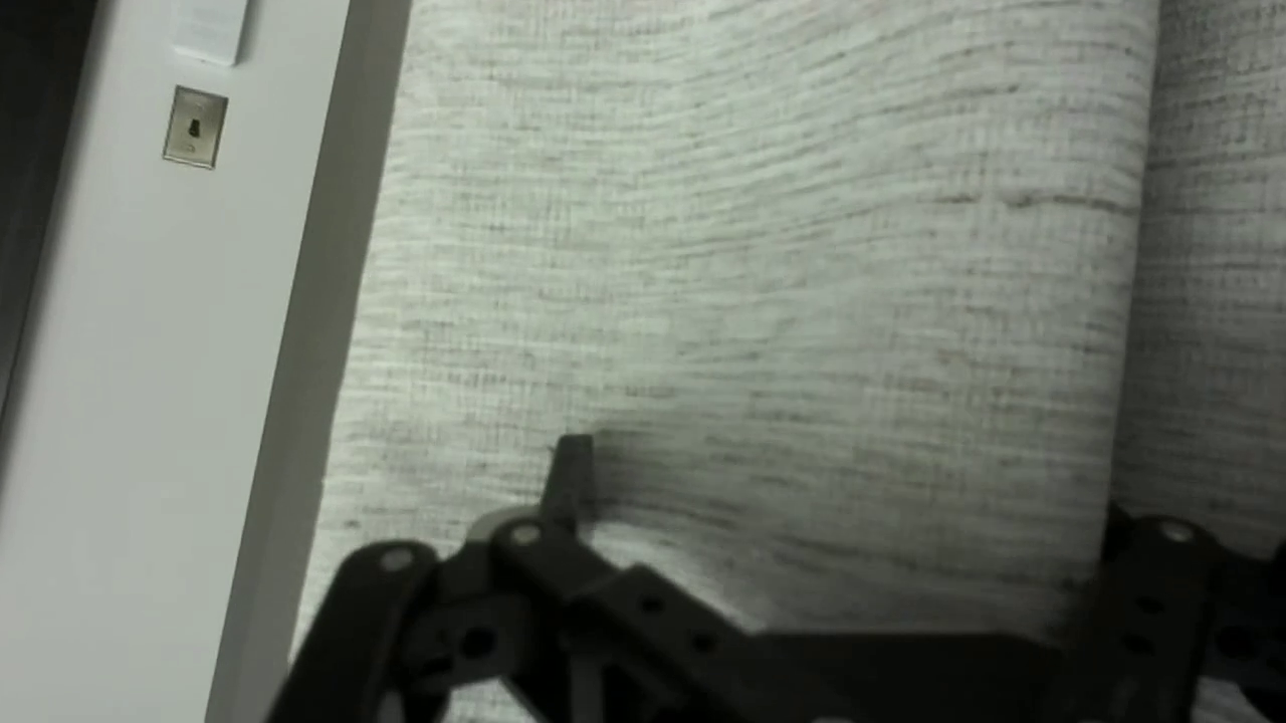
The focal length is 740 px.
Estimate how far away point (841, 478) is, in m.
0.12
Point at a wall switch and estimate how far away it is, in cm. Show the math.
Pixel: (198, 108)
Endpoints: (187, 164), (202, 91)
Size in pixels = sqrt((202 - 187)^2 + (164 - 91)^2) = 75 px
Real size ≈ 11.3 cm
Depth = focal length * real size / size in pixels = 740 * 11.3 / 75 = 111.5 cm
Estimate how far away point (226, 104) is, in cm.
112.6
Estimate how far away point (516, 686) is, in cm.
11.5
